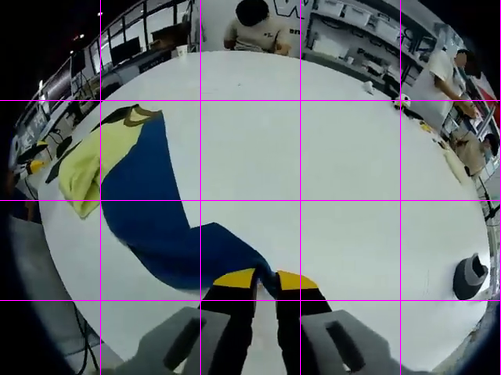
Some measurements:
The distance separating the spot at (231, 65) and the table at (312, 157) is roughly 53.8 centimeters.
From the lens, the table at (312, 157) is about 27.3 centimeters away.
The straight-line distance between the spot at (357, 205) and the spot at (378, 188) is 7.3 centimeters.
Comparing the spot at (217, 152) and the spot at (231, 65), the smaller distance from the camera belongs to the spot at (217, 152).
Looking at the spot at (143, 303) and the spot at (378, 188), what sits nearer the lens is the spot at (143, 303).
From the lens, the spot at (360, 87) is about 49.2 centimeters away.
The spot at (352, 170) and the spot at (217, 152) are 24.4 centimeters apart.
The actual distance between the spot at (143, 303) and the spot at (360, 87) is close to 91.6 centimeters.
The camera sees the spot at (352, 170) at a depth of 26.4 centimeters.
